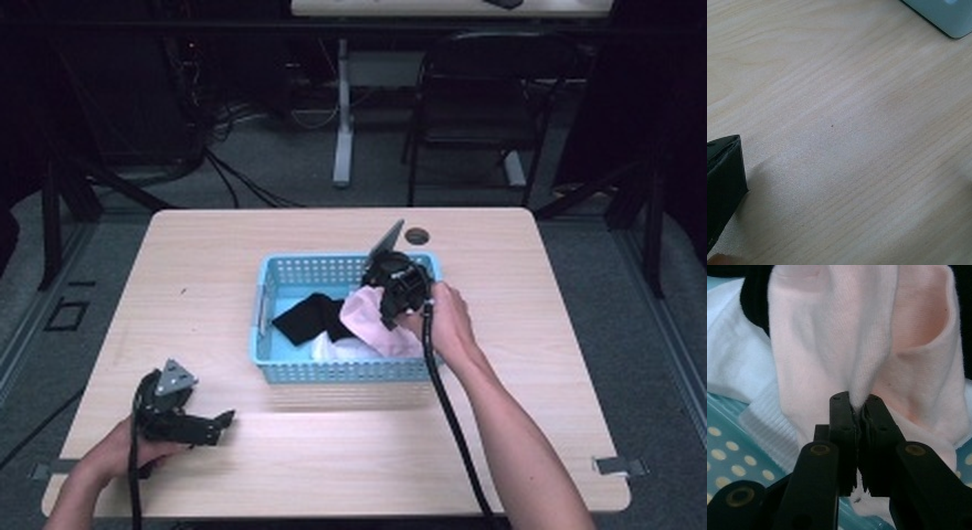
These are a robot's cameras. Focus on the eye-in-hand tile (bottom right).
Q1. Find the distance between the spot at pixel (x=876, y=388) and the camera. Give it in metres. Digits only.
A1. 0.095

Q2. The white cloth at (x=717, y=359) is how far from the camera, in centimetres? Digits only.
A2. 15.6

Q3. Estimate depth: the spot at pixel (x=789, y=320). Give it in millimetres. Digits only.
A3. 110

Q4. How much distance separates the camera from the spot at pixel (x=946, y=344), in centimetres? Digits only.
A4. 9.3

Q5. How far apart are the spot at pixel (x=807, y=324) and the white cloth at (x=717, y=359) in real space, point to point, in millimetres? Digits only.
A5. 84

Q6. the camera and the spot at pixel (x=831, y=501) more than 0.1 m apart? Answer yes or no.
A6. No

